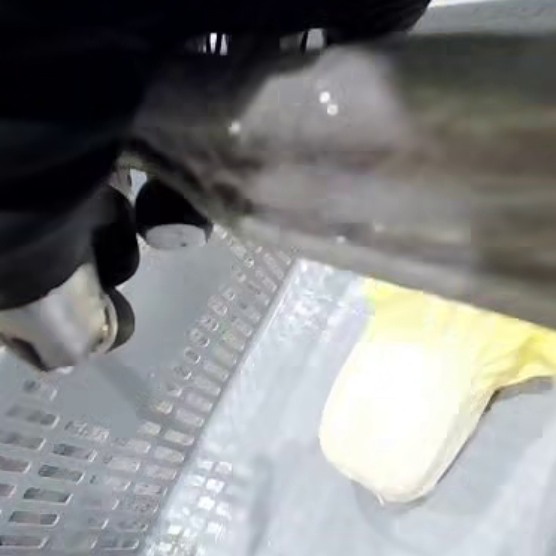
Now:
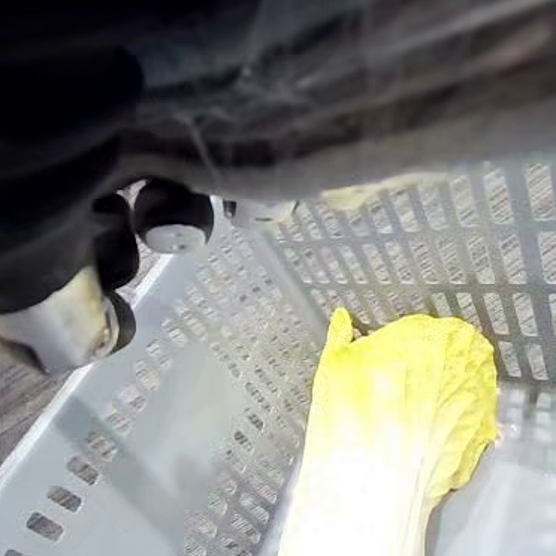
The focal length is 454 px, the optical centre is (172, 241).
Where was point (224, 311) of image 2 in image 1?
hidden
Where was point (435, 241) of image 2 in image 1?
hidden
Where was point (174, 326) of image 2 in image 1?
hidden
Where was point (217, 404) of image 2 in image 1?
hidden
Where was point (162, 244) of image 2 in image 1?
on the gripper
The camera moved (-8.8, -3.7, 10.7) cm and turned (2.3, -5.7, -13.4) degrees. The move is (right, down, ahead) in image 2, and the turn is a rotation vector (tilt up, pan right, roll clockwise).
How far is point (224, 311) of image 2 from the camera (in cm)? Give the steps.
In image 1: hidden, so can't triangulate
Depth by eye ≈ 24.8 cm
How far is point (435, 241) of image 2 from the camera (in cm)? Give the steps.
In image 1: hidden, so can't triangulate
Depth by eye ≈ 22.7 cm
